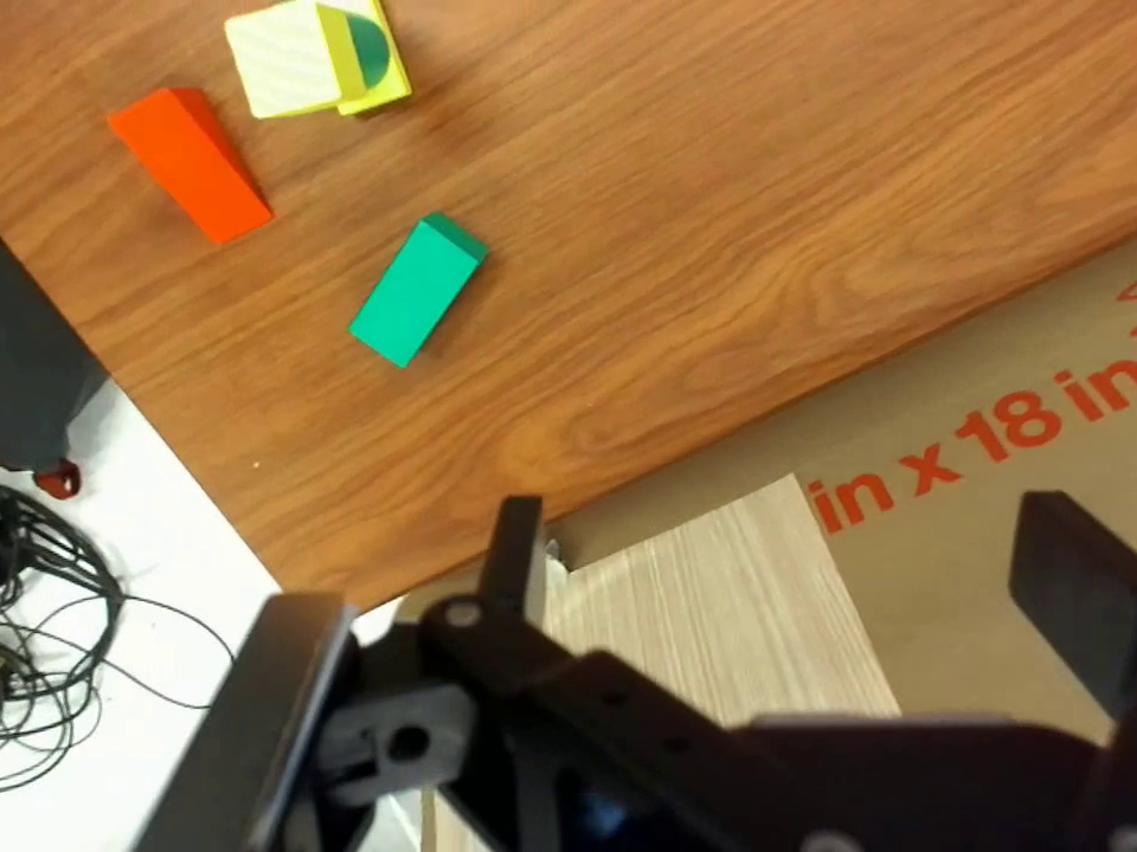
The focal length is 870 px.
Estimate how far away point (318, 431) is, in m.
0.417
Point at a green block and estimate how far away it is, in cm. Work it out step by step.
Position in the image: (434, 264)
Edge pixels: (373, 350), (460, 227)
Size in the image = √((460 − 373)² + (350 − 227)²) = 151 px
Physical size ≈ 6.4 cm
Depth = focal length × physical size / size in the image = 870 × 6.4 / 151 = 36.9 cm
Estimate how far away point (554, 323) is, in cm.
39.3
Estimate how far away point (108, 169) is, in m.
0.376
